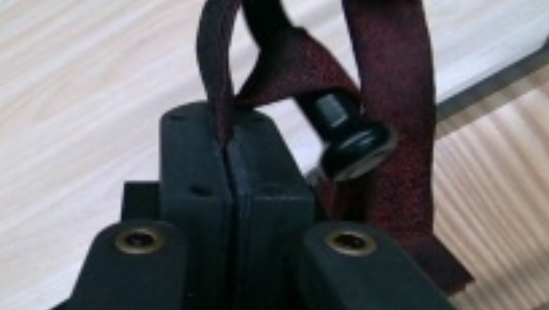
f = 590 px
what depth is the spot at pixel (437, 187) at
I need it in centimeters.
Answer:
Depth: 27.2 centimeters.
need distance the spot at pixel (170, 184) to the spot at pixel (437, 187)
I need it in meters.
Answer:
Around 0.203 meters, point to point.
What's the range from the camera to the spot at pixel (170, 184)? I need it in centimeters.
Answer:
I'd say 8.8 centimeters.
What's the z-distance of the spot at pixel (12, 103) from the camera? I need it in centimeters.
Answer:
I'd say 33.2 centimeters.
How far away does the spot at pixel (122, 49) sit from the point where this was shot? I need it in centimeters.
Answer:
33.4 centimeters from the camera.
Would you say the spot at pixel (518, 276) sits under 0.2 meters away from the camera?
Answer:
no
